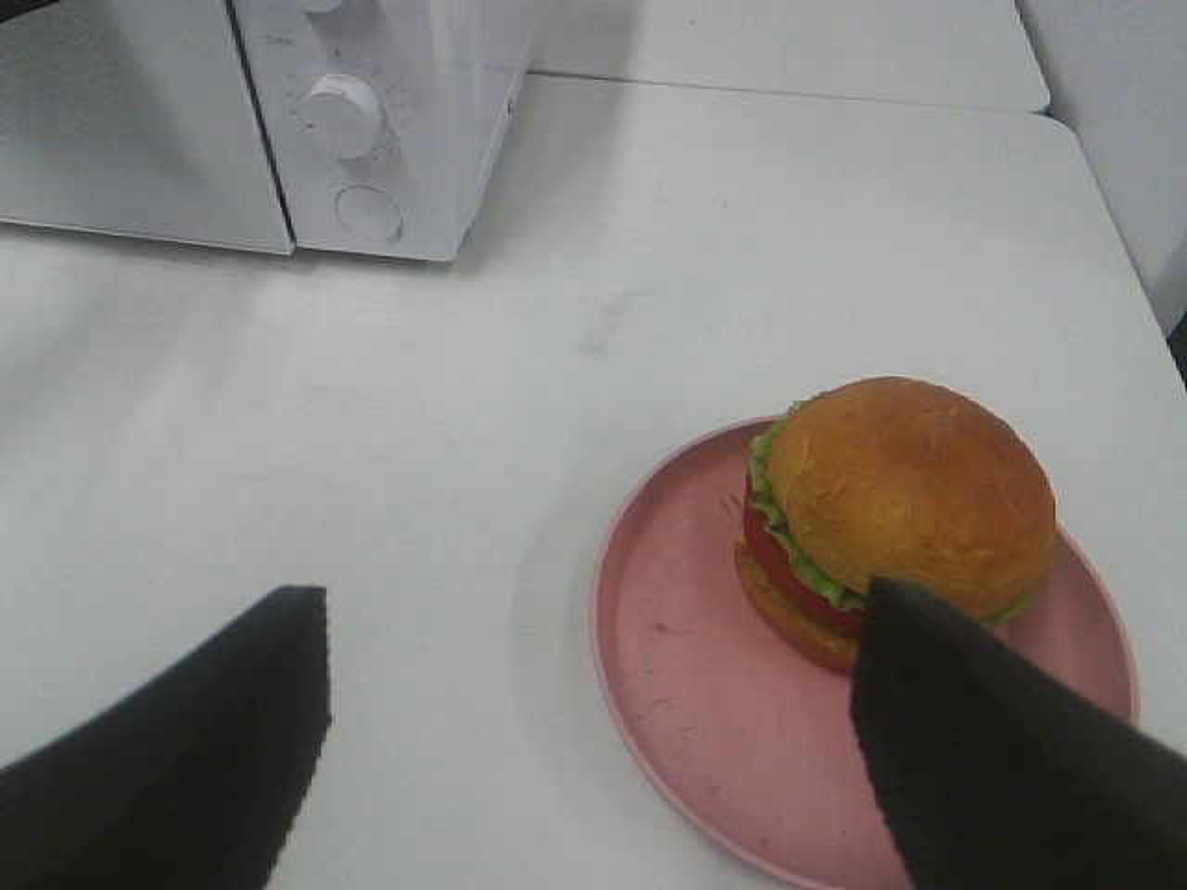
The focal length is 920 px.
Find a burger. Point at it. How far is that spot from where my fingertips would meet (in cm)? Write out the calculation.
Where the fingertips would meet: at (595, 650), depth ≈ 12.0 cm
Burger: at (904, 501), depth ≈ 32.3 cm
Ahead = object depth − fingertip depth = 32.3 − 12.0 = 20.3 cm
Right of the fingertips ≈ 10.8 cm
Down from the fingertips ≈ 0.1 cm
Distance = √(ahead² + right² + down²) = √(20.3² + 10.8² + 0.1²) = 23.0 cm
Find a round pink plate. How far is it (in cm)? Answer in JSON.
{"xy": [705, 724], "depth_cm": 36.7}
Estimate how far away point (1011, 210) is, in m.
0.600
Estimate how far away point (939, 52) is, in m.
0.730
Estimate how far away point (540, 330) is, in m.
0.515
